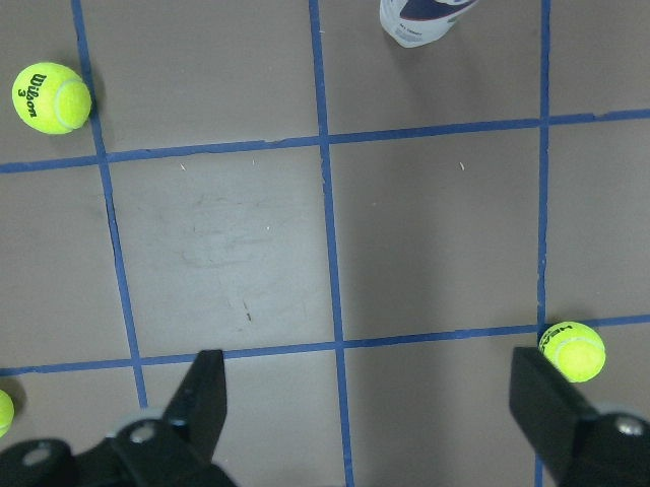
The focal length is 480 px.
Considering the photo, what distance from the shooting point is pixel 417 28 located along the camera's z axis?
0.431 meters

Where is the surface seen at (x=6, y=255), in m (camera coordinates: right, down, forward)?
(-0.367, 0.015, 0.532)

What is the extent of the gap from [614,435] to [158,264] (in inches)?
20.12

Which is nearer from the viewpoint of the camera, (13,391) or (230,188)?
(230,188)

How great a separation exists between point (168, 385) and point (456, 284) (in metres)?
0.362

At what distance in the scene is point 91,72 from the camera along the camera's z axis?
19.50 inches

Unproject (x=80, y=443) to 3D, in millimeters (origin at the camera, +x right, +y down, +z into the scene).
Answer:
(-310, 249, 581)

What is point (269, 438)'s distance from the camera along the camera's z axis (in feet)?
1.923

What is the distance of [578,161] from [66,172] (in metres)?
0.563

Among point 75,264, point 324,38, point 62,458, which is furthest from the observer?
point 75,264

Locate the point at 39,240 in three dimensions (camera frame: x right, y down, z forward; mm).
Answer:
(-329, -1, 529)

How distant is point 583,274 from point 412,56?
318mm

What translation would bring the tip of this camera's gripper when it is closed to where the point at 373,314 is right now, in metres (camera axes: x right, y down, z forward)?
(0.036, 0.046, 0.398)

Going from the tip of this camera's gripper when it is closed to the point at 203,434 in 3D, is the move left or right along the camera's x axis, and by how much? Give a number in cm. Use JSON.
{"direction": "left", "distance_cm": 4.4}

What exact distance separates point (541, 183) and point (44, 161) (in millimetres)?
547

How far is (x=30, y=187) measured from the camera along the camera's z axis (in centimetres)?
51.7

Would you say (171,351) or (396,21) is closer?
(396,21)

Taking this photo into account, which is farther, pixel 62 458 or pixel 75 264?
pixel 75 264

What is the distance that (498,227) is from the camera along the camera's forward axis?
540mm

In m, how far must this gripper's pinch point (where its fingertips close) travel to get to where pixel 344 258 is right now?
0.384

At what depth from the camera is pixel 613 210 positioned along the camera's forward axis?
540 millimetres

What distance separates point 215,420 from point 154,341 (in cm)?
46.4

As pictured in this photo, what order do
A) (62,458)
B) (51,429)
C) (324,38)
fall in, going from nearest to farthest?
(62,458), (324,38), (51,429)

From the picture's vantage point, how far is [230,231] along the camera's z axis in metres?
0.533

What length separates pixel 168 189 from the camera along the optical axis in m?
0.522

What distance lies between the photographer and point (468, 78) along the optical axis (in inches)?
19.95

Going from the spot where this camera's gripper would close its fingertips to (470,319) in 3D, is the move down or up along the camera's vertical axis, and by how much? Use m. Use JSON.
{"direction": "down", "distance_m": 0.053}
